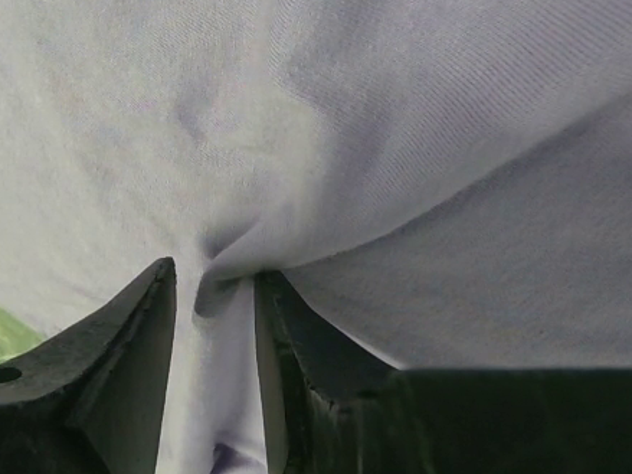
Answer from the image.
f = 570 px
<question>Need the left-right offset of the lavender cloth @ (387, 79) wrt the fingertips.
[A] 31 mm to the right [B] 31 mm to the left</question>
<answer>[A]</answer>
